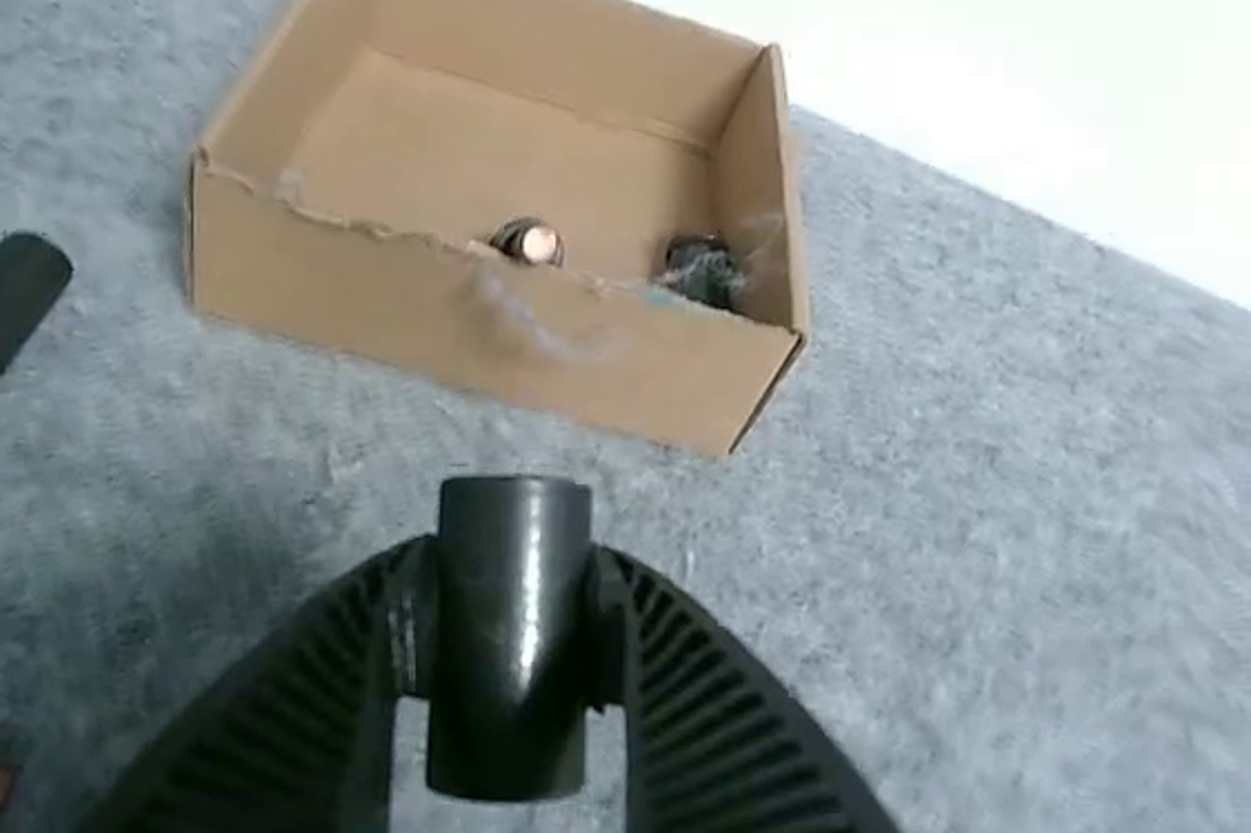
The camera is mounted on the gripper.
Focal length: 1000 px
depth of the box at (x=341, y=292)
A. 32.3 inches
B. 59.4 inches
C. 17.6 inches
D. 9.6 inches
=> D.
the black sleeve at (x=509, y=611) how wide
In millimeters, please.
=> 19 millimeters.
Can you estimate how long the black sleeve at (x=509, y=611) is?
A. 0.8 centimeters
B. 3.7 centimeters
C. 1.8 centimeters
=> B.
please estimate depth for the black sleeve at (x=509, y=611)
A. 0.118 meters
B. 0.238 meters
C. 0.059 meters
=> A.
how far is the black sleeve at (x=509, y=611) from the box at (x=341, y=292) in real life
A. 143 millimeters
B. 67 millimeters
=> A.
